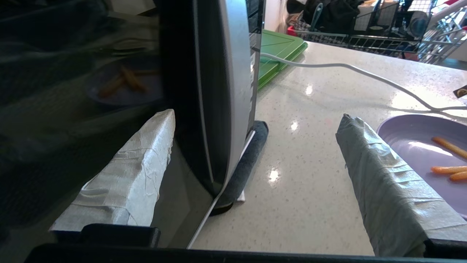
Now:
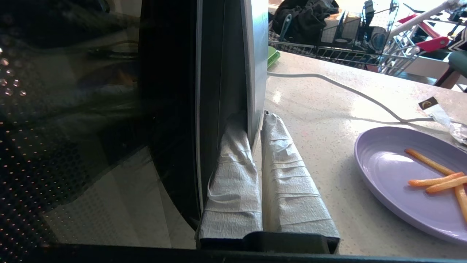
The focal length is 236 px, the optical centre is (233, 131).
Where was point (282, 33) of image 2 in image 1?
[313, 22]
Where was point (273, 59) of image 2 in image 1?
[300, 50]
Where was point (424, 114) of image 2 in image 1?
[459, 102]
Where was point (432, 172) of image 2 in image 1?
[459, 160]
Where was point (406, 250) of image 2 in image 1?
hidden
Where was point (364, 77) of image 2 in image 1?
[396, 66]
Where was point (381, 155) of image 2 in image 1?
[405, 142]
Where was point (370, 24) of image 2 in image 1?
[409, 8]
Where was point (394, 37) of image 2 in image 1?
[439, 21]
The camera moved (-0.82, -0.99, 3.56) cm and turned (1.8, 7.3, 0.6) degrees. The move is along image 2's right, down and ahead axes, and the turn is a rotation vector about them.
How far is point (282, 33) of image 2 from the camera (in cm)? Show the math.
Match in image 1: (313, 22)
Lens distortion: small
Corrected for the turn = (313, 22) rotated by (-1.8, -7.3, -0.6) degrees = (279, 34)
Disparity in x = 279 − 282 = -3 px, too small to triangulate
Estimated depth ≈ 111.2 cm
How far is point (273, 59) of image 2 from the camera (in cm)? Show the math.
Match in image 1: (300, 50)
Lens distortion: small
Corrected for the turn = (300, 50) rotated by (-1.8, -7.3, -0.6) degrees = (267, 60)
Disparity in x = 267 − 273 = -6 px, too small to triangulate
Estimated depth ≈ 58.3 cm
